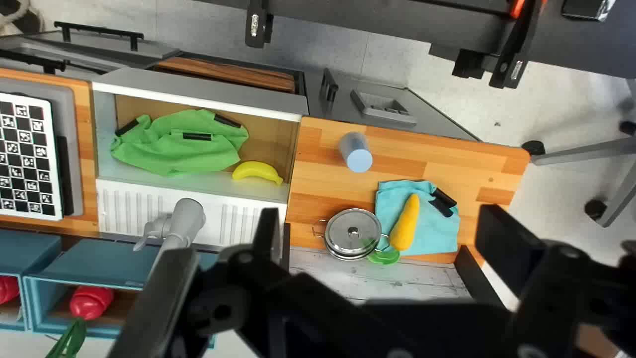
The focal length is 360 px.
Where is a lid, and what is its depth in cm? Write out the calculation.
Position in the image: (343, 231)
Edge pixels: (324, 234), (380, 234)
Apparent size = 380 − 324 = 56 px
Physical size ≈ 10.1 cm
Distance = focal length × physical size ÷ apparent size = 360 × 10.1 ÷ 56 = 64.9 cm
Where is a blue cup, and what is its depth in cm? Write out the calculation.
Position in the image: (355, 152)
Edge pixels: (342, 158), (368, 148)
Apparent size = √((368 − 342)² + (158 − 148)²) = 28 px
Physical size ≈ 4.1 cm
Distance = focal length × physical size ÷ apparent size = 360 × 4.1 ÷ 28 = 52.7 cm
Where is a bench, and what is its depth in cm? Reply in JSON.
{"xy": [422, 154], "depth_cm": 61.3}
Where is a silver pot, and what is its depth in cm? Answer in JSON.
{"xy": [343, 257], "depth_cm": 66.1}
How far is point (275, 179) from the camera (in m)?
0.701
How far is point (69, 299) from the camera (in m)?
0.595
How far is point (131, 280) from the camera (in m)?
0.542
